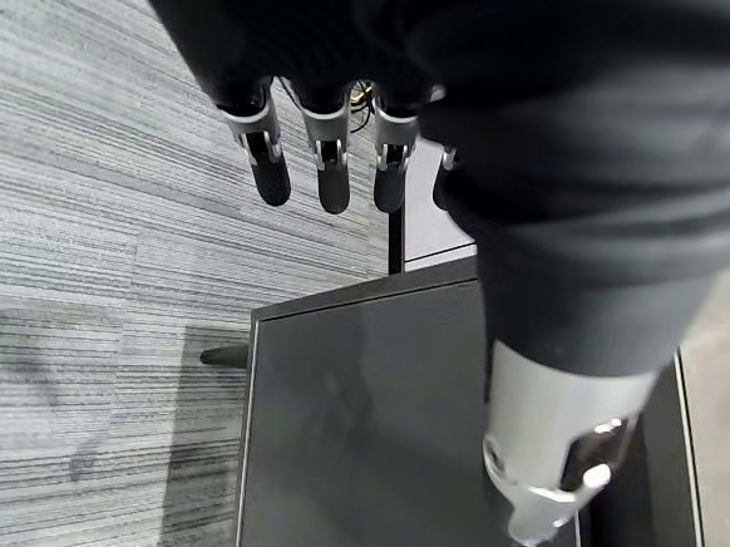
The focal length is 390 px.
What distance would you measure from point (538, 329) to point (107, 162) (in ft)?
2.192

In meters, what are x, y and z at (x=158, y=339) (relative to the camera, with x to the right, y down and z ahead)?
(-0.293, 0.095, 0.572)

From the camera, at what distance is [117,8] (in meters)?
0.629

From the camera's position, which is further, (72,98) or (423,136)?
(72,98)

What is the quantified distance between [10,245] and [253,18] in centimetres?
58.7

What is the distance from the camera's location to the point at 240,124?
0.134 meters

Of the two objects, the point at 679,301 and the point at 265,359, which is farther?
the point at 265,359

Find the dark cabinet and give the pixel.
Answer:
[351, 440]

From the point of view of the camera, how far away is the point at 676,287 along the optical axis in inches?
2.30

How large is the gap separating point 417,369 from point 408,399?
2.3 cm

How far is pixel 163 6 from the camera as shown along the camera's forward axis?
0.234 feet

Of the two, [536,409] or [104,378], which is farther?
[104,378]

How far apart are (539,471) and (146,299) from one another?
0.598 m

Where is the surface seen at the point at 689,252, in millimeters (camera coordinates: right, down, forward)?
(46, -3, 53)

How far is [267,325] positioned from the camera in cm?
46.1

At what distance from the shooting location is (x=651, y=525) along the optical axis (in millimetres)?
161

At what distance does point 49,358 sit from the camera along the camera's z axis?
0.491 meters

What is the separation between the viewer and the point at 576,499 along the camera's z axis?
89 millimetres
